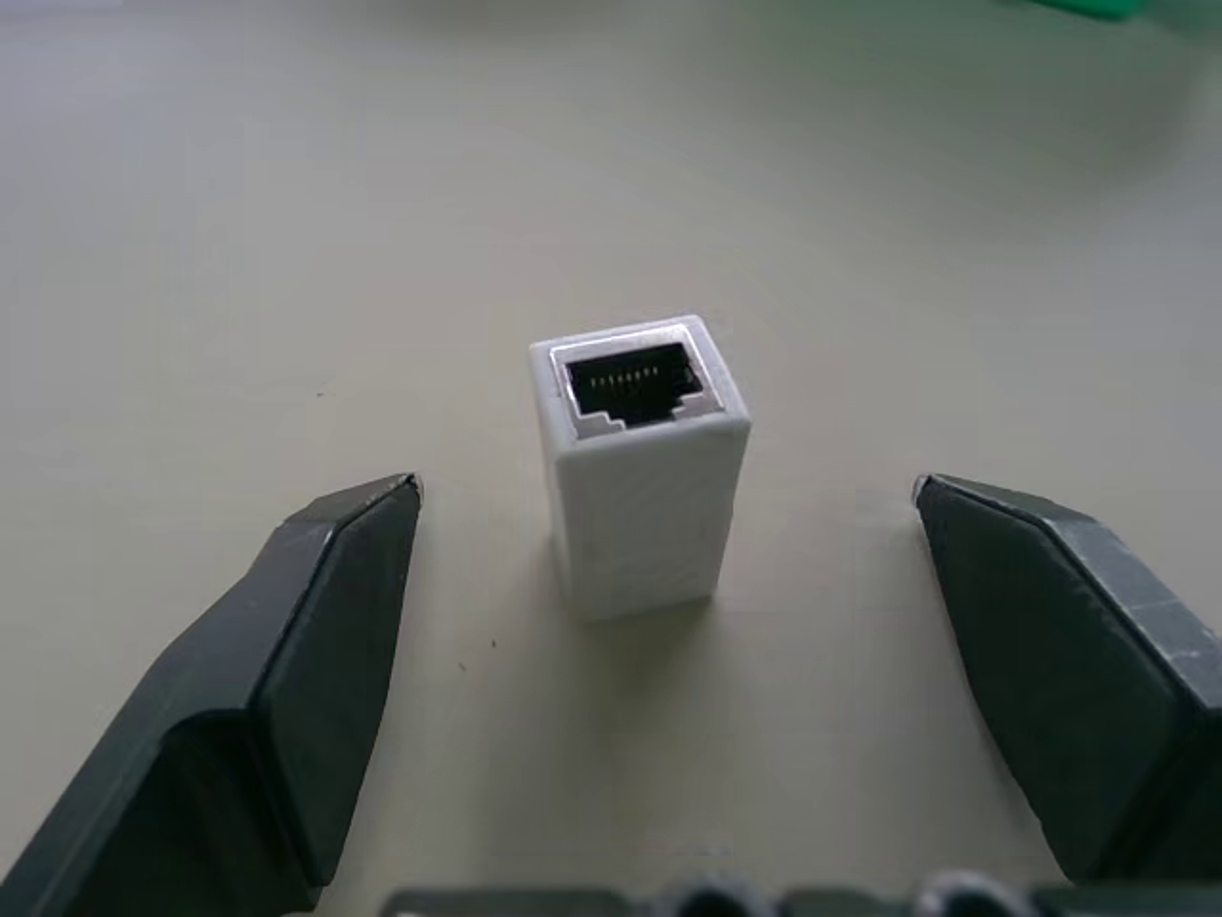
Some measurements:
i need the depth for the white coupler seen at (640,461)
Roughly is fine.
Looks like 0.08 meters.
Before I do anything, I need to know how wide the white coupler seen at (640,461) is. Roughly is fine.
It's about 0.02 meters across.
